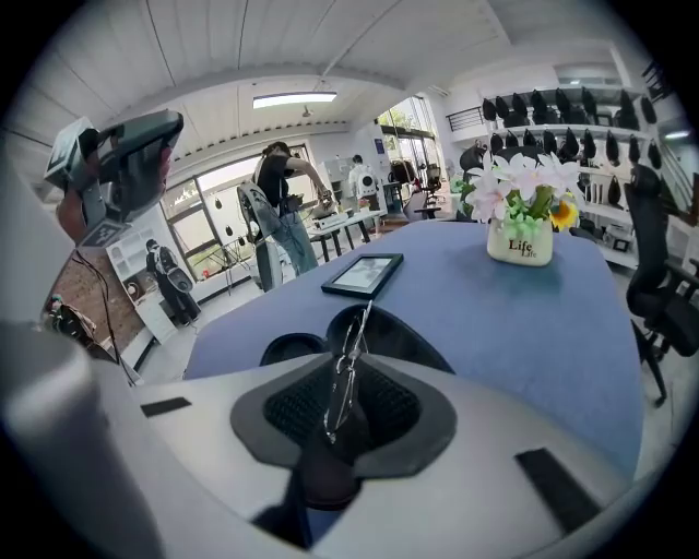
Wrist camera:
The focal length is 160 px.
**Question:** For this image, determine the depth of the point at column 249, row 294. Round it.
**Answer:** Looks like 285 centimeters.

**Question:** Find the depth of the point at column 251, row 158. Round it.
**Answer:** About 306 centimeters from the camera.

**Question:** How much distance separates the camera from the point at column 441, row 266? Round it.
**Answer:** Roughly 29 centimeters from the viewpoint.

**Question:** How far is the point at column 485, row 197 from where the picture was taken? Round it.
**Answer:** Roughly 20 centimeters from the viewpoint.

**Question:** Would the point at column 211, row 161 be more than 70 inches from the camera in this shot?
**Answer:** Yep.

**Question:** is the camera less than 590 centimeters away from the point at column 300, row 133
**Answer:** Yep.

